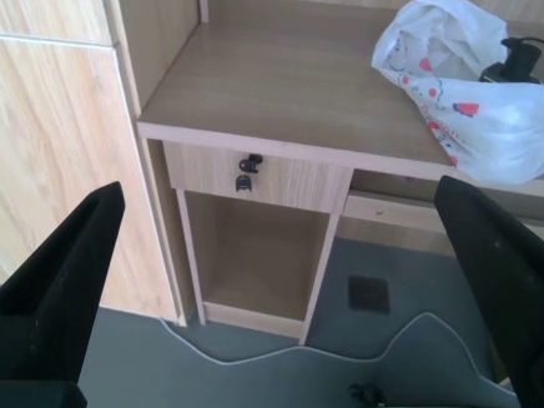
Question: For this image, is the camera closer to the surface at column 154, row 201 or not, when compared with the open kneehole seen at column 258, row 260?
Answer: yes

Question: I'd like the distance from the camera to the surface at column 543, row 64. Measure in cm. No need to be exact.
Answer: Around 74 cm.

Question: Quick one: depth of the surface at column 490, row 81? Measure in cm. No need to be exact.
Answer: The surface at column 490, row 81 sits about 51 cm away.

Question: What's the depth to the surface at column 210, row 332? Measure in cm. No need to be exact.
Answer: It's 106 cm away.

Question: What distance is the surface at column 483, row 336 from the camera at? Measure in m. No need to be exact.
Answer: About 1.11 m from the camera.

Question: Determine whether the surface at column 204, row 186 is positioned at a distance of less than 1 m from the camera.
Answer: yes

